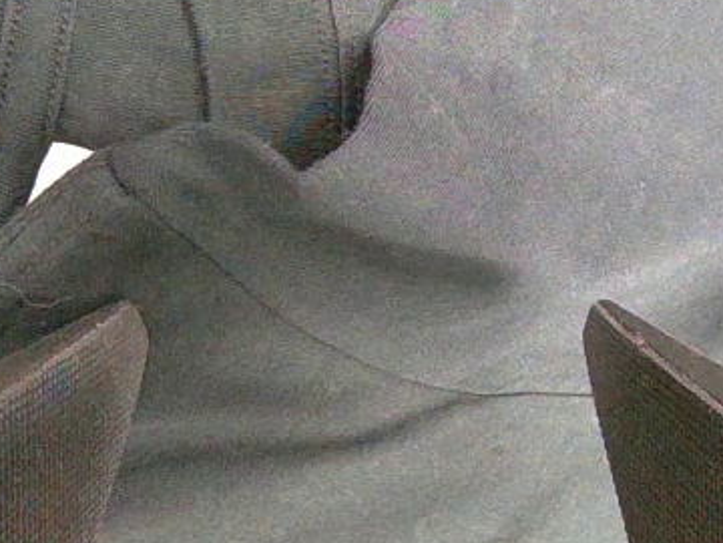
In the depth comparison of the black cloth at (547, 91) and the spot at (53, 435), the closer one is the spot at (53, 435).
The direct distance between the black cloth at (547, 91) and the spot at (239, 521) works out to 4.5 in.
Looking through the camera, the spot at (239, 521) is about 6.8 in away.
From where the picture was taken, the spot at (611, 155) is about 7.1 in away.
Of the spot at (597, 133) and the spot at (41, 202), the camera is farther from the spot at (597, 133).
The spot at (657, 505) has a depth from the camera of 4.4 in.
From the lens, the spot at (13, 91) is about 5.0 in away.
